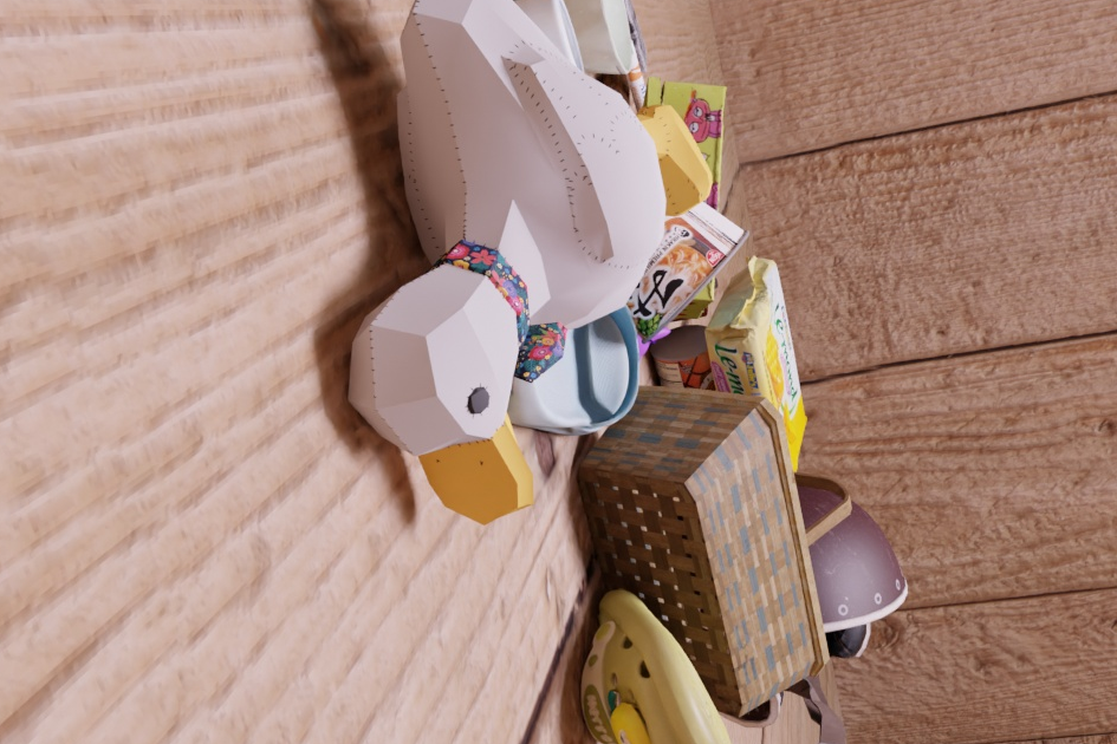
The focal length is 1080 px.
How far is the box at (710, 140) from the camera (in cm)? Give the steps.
Opposite edges: (686, 82), (686, 320)
Real size across the view ≈ 23.8 cm
Size in the image = 320 - 82 = 238 px
Distance from the camera = focal length × real size / size in the image = 1080 × 23.8 / 238 = 108.0 cm
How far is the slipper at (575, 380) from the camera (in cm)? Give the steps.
Opposite edges: (514, 381), (638, 381)
Real size across the view ≈ 8.7 cm
Size in the image = 638 - 514 = 124 px
Distance from the camera = focal length × real size / size in the image = 1080 × 8.7 / 124 = 75.8 cm
